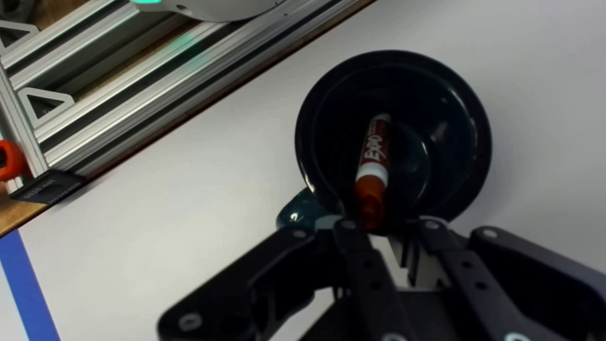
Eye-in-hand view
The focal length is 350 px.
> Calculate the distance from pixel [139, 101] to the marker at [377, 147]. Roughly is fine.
18 cm.
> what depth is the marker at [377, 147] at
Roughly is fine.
20 cm.
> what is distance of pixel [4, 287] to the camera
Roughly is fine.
29 cm.
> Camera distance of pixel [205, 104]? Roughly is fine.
30 cm.
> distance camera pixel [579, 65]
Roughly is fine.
27 cm.
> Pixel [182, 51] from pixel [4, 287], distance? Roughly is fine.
25 cm.
